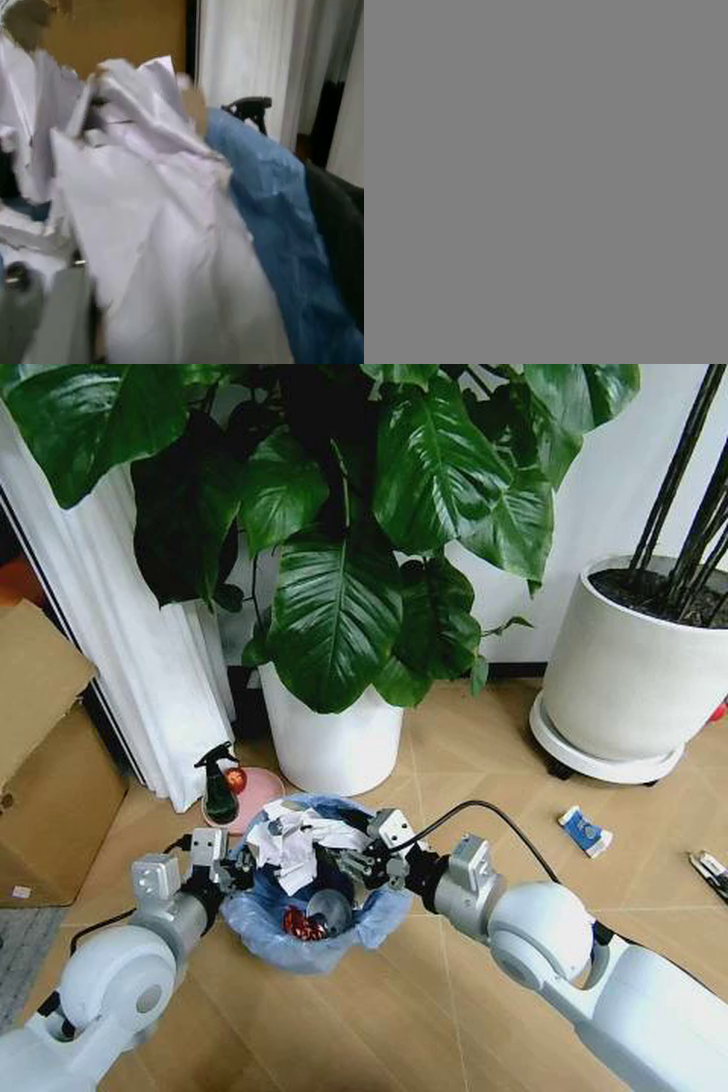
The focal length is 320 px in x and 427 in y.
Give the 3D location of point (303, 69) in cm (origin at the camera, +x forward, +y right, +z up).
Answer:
(68.4, 27.0, 18.5)

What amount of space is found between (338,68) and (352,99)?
1.417 ft

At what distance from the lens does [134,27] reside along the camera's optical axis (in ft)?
2.292

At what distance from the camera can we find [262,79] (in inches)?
25.25

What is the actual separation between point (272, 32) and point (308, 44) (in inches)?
4.22

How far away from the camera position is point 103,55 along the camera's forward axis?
2.238ft

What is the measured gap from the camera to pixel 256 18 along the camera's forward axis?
59.5 cm

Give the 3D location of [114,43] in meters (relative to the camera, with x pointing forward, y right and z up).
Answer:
(0.689, -0.145, 0.224)

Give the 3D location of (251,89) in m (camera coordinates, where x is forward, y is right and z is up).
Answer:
(0.656, 0.147, 0.145)

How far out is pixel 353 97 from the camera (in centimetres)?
49.8

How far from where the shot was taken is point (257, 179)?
0.208 meters

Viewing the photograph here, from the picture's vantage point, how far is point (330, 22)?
0.723 metres

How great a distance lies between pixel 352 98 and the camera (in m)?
0.498

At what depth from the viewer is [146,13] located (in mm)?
702
